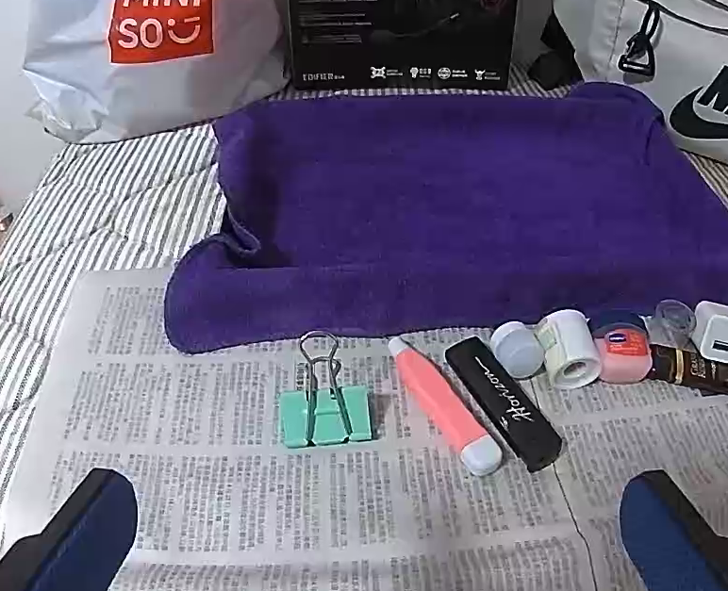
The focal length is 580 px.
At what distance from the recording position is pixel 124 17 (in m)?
0.40

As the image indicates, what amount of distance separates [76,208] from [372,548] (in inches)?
13.72

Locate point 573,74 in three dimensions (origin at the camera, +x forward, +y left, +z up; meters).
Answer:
(0.547, -0.217, 0.232)

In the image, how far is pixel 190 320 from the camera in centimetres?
30.3

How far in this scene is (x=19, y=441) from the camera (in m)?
0.27

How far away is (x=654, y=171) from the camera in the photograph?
41.2 cm

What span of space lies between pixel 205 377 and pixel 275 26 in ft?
1.15

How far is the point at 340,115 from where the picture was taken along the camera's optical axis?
0.44m

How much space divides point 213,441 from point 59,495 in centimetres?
8.4

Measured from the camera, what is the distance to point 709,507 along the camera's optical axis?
223mm

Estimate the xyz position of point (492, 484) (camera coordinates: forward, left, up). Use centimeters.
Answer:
(24.9, -5.8, -8.6)

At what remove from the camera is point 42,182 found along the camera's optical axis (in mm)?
451

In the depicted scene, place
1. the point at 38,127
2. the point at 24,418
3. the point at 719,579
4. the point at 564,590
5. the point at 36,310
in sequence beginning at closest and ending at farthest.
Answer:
the point at 719,579, the point at 564,590, the point at 24,418, the point at 36,310, the point at 38,127

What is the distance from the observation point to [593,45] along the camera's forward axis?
45.7cm

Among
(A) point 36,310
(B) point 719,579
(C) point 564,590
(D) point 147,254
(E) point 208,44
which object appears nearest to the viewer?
(B) point 719,579

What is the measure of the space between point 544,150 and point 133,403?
1.169 feet

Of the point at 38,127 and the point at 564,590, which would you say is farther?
the point at 38,127

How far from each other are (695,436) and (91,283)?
370mm

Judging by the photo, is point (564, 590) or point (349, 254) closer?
point (564, 590)

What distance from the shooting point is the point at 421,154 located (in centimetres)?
44.0

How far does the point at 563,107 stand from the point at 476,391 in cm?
28.5

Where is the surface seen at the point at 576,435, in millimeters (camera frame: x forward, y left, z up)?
(267, -105, -69)
